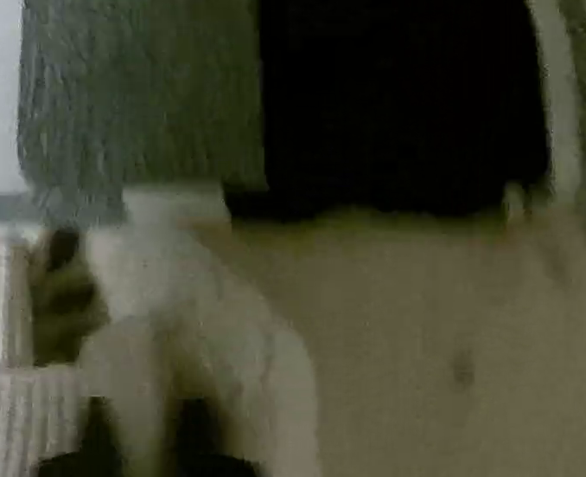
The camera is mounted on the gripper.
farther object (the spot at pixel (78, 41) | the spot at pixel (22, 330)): the spot at pixel (22, 330)
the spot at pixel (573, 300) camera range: 5.9 inches
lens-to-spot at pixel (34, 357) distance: 6.3 inches
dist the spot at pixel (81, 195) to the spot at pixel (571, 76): 5.8 inches
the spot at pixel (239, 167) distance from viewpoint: 5.6 inches
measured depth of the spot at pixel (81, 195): 5.8 inches
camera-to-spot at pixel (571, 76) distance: 5.2 inches
